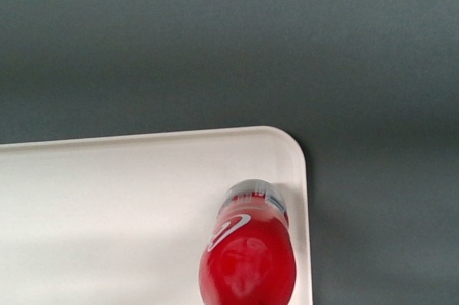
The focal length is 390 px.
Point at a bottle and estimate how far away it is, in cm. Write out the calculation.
Location: (247, 263)
Endpoints: (201, 294), (291, 294)
Size in pixels = 291 - 201 = 90 px
Real size ≈ 4.1 cm
Distance from the camera = focal length * real size / size in pixels = 390 * 4.1 / 90 = 17.8 cm
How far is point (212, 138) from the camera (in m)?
0.339
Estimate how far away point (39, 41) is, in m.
0.343
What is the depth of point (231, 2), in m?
0.334
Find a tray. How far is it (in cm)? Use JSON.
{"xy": [62, 253], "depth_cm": 35.1}
